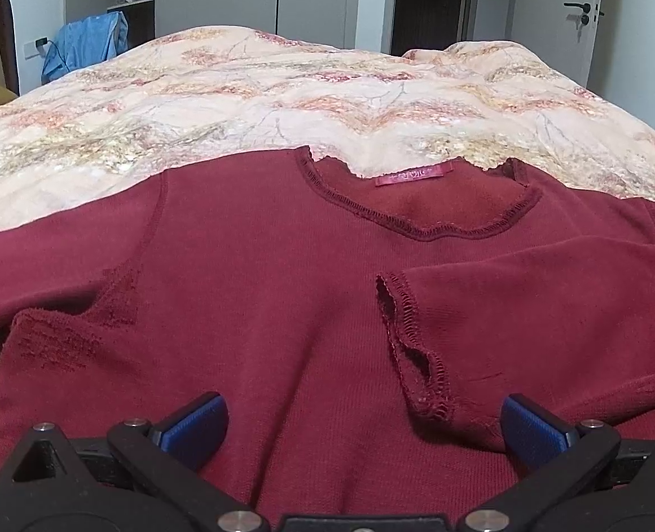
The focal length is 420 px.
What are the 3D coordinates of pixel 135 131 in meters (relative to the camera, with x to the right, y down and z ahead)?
(-0.212, -0.149, 0.415)

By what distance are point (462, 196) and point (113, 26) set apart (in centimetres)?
252.1

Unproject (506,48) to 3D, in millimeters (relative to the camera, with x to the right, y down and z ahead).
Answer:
(516, -667, 1068)

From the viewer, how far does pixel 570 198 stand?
24.7 centimetres

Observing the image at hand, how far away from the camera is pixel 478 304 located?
6.61 inches

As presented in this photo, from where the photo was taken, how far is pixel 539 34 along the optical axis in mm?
2003

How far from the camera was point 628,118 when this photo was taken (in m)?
0.561

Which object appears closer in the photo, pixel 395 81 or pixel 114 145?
pixel 114 145

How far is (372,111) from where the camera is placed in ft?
1.608

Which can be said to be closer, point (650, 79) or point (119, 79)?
point (119, 79)

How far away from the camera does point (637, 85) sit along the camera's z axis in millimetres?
1633

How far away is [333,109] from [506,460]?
0.458 meters

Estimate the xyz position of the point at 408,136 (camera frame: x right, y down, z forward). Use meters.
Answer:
(0.077, -0.128, 0.398)

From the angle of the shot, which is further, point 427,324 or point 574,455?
point 427,324

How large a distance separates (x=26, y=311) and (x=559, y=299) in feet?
0.757

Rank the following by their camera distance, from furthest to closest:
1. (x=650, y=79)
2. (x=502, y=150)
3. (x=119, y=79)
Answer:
1. (x=650, y=79)
2. (x=119, y=79)
3. (x=502, y=150)

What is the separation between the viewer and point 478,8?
3232 mm

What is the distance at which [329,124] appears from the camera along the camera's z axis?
0.429m

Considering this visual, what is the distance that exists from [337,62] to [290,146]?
719 mm

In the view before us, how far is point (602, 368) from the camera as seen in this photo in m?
0.147

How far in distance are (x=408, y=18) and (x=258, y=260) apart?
4093 mm

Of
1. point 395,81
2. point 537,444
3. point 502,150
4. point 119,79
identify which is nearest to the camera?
point 537,444

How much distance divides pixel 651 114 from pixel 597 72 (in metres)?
0.585
